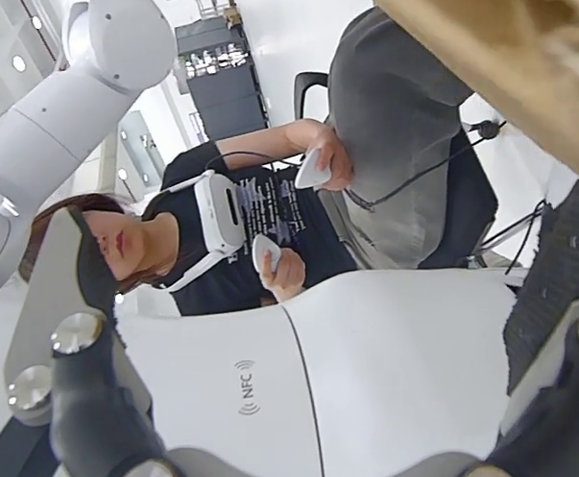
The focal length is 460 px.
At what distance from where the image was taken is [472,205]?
71.8 centimetres

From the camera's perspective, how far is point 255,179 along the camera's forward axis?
92.0 cm

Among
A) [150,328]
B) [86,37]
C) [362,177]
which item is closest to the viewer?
[150,328]

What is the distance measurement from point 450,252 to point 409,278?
0.434 metres

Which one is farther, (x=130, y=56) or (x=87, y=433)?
(x=130, y=56)

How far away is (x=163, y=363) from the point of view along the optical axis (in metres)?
0.335

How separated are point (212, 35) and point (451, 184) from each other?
600.9 cm

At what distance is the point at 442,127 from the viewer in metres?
0.648

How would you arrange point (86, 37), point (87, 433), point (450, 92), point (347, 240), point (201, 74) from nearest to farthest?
1. point (87, 433)
2. point (86, 37)
3. point (450, 92)
4. point (347, 240)
5. point (201, 74)

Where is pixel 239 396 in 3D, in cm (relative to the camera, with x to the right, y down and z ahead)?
(-3.4, 10.2, 31.4)

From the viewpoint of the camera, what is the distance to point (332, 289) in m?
0.382

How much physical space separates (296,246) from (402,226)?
219 millimetres

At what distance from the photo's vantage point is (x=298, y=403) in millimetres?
308

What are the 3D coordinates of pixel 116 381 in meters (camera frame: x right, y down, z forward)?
(-0.029, 0.023, 0.081)

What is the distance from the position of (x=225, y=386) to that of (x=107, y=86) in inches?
14.70

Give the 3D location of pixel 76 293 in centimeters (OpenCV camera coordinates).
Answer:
(-4.5, 1.1, 10.1)

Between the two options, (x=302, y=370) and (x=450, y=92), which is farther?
(x=450, y=92)

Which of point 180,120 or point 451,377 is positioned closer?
point 451,377

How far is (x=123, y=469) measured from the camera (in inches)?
2.54

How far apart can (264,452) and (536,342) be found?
0.808 feet

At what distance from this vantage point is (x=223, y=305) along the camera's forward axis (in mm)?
960

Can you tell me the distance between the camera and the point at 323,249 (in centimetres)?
88.4

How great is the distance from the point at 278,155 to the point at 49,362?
33.27 inches
